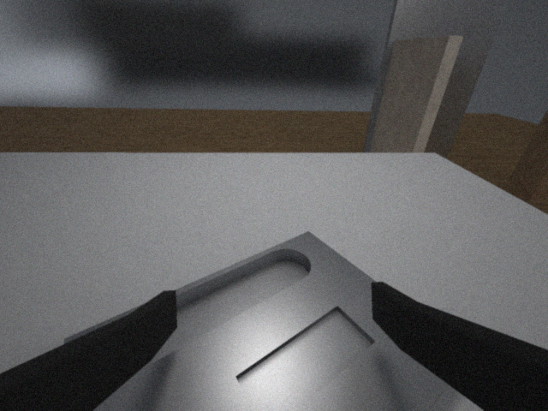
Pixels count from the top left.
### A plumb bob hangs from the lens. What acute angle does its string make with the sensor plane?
31°

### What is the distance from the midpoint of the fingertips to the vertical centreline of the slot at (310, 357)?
2 centimetres

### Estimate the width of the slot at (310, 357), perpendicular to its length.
3 centimetres

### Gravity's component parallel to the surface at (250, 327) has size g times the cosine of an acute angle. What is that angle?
90°

